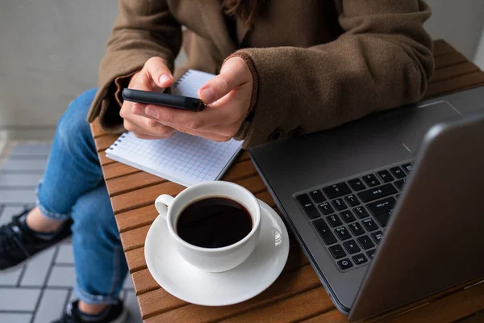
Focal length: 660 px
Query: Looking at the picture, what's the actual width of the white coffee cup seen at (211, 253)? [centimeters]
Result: 9.6 centimeters
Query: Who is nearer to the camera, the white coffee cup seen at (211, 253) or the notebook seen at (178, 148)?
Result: the white coffee cup
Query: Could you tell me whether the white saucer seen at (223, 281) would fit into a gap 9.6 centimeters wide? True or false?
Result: false
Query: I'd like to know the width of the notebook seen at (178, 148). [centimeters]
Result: 13.0 centimeters
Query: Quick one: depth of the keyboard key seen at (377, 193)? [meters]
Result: 0.761 meters
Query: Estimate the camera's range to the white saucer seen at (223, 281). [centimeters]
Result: 69.6 centimeters
